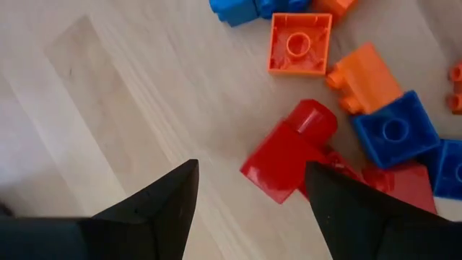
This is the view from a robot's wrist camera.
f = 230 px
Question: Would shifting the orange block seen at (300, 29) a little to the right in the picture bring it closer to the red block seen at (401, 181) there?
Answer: yes

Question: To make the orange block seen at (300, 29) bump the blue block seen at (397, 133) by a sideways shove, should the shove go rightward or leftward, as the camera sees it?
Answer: rightward

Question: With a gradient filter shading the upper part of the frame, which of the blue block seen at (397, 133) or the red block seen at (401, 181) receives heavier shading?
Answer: the blue block

